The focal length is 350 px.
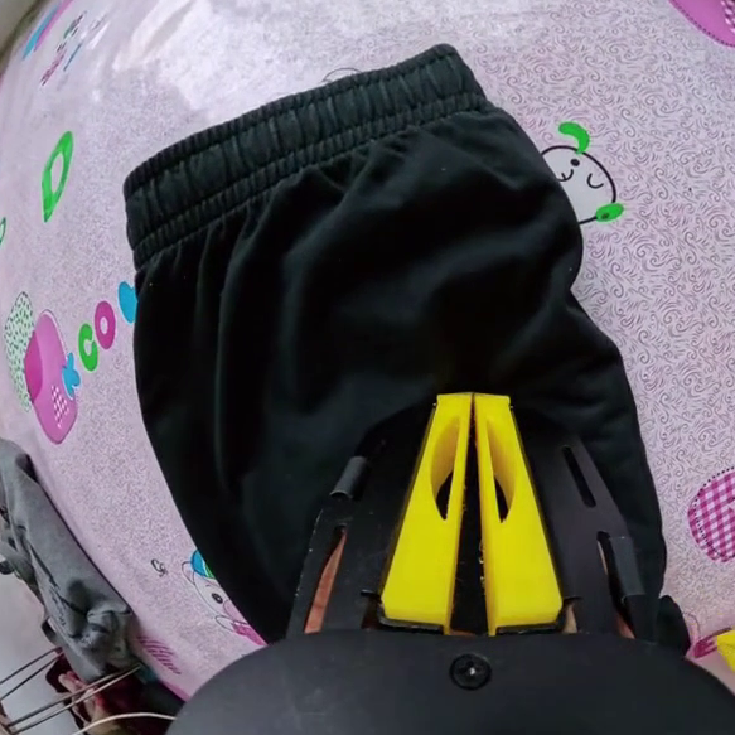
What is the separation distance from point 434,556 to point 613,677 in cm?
4.3

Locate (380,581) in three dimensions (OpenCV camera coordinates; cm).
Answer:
(0.1, 4.3, 6.4)

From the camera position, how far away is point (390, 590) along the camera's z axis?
62 mm

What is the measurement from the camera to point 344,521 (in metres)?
0.08

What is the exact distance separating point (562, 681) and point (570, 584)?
2.3 cm

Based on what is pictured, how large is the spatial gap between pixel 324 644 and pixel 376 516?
0.03 metres

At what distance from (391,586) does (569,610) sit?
3.6cm

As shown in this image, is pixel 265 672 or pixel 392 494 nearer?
pixel 265 672

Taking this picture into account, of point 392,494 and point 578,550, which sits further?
point 392,494

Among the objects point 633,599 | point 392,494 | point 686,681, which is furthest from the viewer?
point 392,494

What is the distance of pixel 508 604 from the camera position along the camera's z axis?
0.177ft

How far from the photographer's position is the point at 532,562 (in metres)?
0.06

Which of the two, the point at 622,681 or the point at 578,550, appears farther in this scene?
the point at 578,550

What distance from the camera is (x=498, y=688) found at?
1.43 inches

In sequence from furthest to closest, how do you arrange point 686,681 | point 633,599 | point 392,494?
point 392,494 > point 633,599 > point 686,681

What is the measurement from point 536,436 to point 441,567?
4.9 centimetres

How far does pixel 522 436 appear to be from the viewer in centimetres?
9.3

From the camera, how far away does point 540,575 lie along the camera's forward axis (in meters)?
0.06

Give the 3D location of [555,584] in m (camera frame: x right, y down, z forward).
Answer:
(0.035, 0.043, 0.055)

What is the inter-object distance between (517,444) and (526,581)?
0.134ft

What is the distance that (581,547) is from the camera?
5.9 centimetres

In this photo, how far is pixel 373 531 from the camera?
75 millimetres

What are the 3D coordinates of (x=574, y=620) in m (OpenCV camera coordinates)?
(0.037, 0.049, 0.048)
